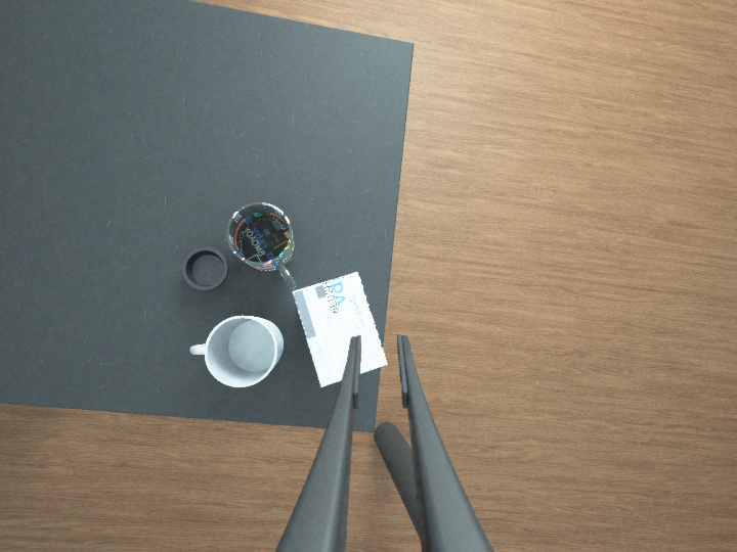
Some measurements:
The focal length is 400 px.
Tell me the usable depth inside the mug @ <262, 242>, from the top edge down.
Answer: 7.5 centimeters
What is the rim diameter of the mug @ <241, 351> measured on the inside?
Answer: 7.8 centimeters
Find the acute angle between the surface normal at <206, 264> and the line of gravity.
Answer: 0°
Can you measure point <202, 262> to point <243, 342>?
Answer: 13.2 centimeters
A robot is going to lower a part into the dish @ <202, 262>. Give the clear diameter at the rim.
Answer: 5.2 centimeters
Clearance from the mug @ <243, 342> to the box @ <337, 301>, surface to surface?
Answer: 3.7 centimeters
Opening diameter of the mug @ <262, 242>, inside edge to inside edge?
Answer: 7.6 centimeters
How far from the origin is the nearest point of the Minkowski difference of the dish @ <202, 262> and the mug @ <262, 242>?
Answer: 2.0 centimeters
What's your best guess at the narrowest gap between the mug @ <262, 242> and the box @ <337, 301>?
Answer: 1.5 centimeters
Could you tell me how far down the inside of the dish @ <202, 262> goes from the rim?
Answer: 1.7 centimeters
